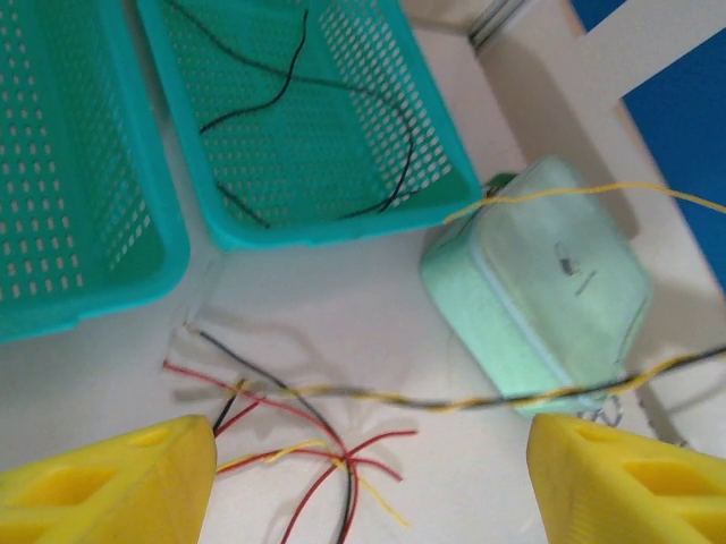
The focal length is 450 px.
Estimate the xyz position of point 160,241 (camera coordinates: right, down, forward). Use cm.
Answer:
(-11.5, -1.7, 25.1)

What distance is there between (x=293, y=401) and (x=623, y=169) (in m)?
0.581

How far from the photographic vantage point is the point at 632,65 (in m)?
0.614

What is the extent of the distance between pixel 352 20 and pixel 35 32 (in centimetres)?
29.7

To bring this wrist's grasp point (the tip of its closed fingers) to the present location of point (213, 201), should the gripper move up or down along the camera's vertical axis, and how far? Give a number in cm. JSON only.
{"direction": "up", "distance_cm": 7.8}

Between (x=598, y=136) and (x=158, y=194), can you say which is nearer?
(x=158, y=194)

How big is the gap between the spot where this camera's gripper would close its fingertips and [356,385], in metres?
0.311

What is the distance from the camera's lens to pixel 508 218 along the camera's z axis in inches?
17.79

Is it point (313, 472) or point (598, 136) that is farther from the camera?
point (598, 136)

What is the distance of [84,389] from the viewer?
0.292m

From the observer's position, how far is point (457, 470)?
1.380 ft

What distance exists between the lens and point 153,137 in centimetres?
26.6

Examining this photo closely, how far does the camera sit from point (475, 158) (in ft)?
2.012

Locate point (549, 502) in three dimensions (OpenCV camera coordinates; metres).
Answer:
(0.036, 0.044, 0.085)

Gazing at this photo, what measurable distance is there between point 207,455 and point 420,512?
0.350 m

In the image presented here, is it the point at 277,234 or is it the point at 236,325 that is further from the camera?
the point at 236,325

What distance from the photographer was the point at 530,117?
0.742m

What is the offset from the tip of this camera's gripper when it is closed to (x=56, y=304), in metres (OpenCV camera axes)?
(-0.147, -0.019, 0.116)

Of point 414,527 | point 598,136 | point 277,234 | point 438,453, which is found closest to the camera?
point 277,234

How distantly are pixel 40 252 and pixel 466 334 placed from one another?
1.222ft

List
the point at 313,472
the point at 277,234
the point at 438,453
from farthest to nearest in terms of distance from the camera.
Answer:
the point at 438,453 → the point at 313,472 → the point at 277,234

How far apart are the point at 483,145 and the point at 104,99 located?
49.0 centimetres

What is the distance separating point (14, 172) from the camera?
12.23 inches

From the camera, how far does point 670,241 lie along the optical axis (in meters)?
0.617

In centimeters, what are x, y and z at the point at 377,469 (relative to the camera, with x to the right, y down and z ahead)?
(1.1, 16.9, 37.9)

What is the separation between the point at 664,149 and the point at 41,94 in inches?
27.94

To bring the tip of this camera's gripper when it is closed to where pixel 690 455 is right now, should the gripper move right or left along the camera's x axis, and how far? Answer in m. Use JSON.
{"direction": "right", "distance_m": 0.051}
